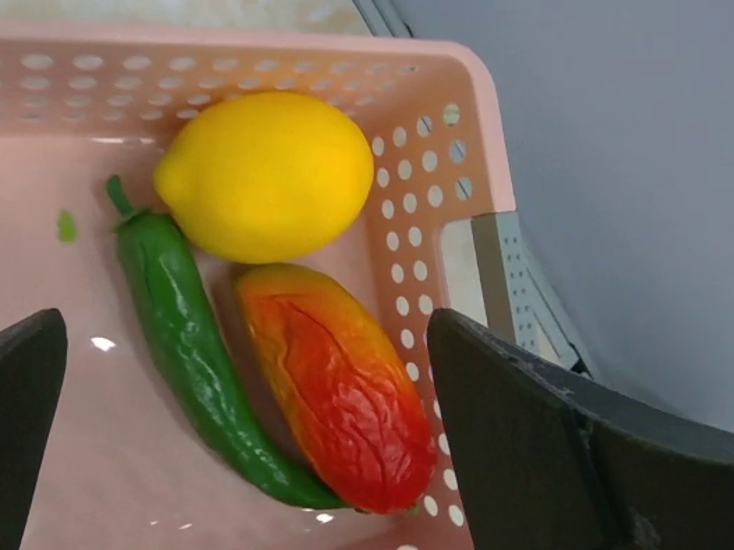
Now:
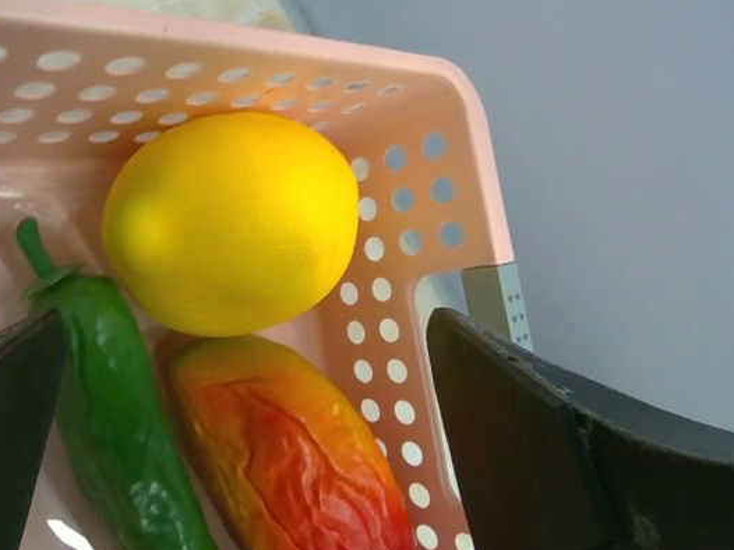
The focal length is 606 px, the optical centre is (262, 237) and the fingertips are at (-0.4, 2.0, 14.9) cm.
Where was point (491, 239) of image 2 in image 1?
[492, 192]
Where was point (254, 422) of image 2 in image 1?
[291, 325]
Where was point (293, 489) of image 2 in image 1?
[319, 377]
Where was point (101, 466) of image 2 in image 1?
[167, 343]
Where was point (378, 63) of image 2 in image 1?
[390, 50]
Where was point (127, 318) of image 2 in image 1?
[183, 246]
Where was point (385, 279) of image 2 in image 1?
[417, 227]
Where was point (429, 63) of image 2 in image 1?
[441, 47]
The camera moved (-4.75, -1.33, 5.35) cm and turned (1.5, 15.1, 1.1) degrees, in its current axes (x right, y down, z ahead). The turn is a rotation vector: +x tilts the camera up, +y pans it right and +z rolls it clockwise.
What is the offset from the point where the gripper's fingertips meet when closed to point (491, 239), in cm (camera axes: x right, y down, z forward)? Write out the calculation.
In image 1: (492, 192)
Lens distortion: small
Without the rotation = (492, 192) rotated by (-1.5, -15.1, -1.1) degrees = (321, 208)
Shift in x = 321 - 491 = -170 px
Pixels from centre = 321 - 262 = 59 px
Depth = (focal length * move right - pixels from centre * move ahead) / shift = (606 * (-4.75) - 59 * 5.35) / (-170) = (-2878.5 - 315.65) / (-170) = -3194.15 / (-170) = 18.8 cm
Right of the camera = (x - centre x) * depth / focal length = (491 - 262) * 18.8 / 606 = 7.1 cm
Down from the camera = (y - centre y) * depth / focal length = (239 - 237) * 18.8 / 606 = 0.1 cm
From the fingertips = (right, down, depth) - fingertips = (7.1, 0.1, 18.8) - (-0.4, 2.0, 14.9) = (7.5, -1.9, 3.9) cm
If I closed now, would that point be between the fingertips? no
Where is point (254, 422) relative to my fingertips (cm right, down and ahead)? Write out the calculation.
In image 1: (291, 325)
Lens distortion: small
Without the rotation = (291, 325) rotated by (-1.5, -15.1, -1.1) degrees = (131, 344)
Shift in x = 131 - 254 = -123 px
Pixels from centre = 131 - 262 = -131 px
Depth = (focal length * move right - pixels from centre * move ahead) / shift = (606 * (-4.75) - (-131) * 5.35) / (-123) = (-2878.5 - (-700.85)) / (-123) = -2177.65 / (-123) = 17.7 cm
Right of the camera = (x - centre x) * depth / focal length = (254 - 262) * 17.7 / 606 = -0.2 cm
Down from the camera = (y - centre y) * depth / focal length = (422 - 237) * 17.7 / 606 = 5.4 cm
From the fingertips = (right, down, depth) - fingertips = (-0.2, 5.4, 17.7) - (-0.4, 2.0, 14.9) = (0.2, 3.4, 2.8) cm
If I closed now, would that point be between the fingertips? no
